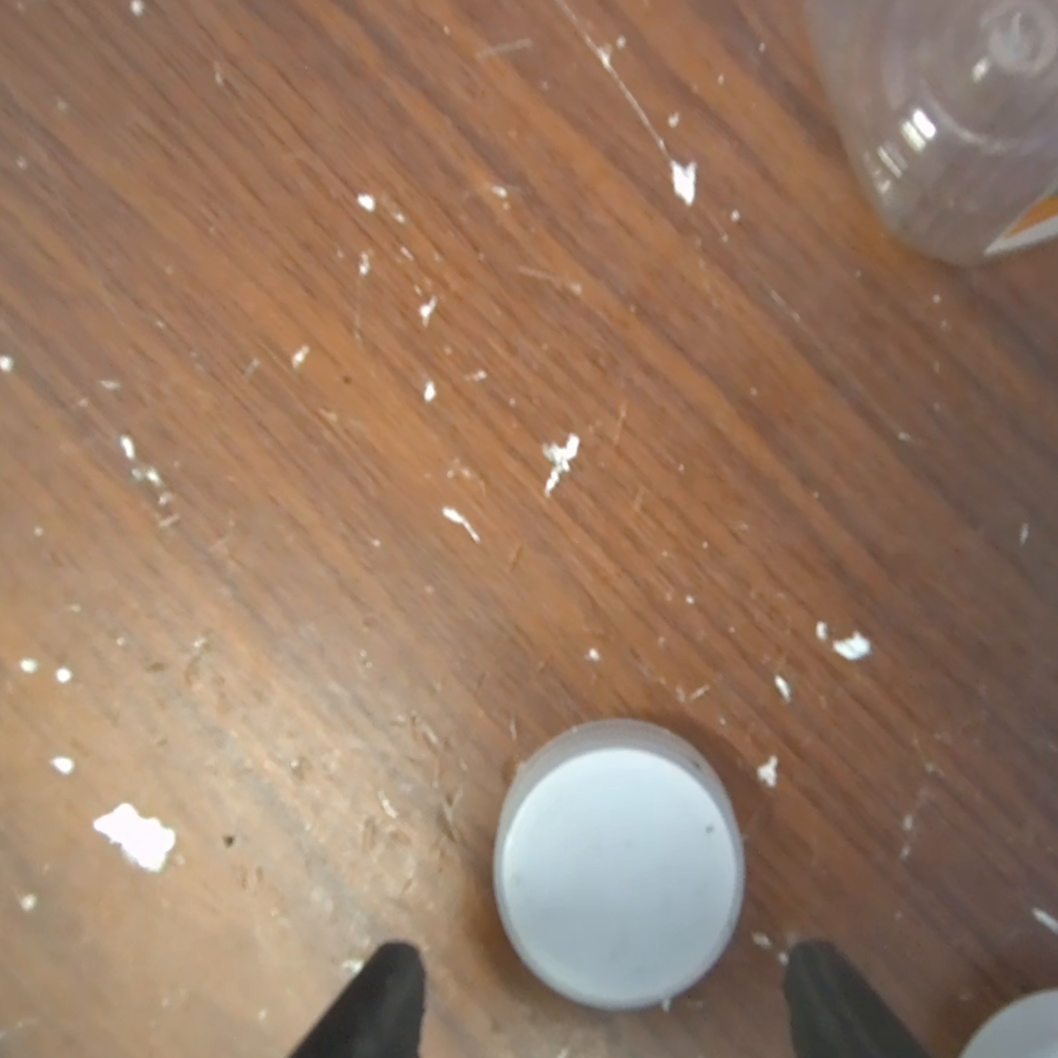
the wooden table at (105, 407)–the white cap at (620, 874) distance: 5 inches
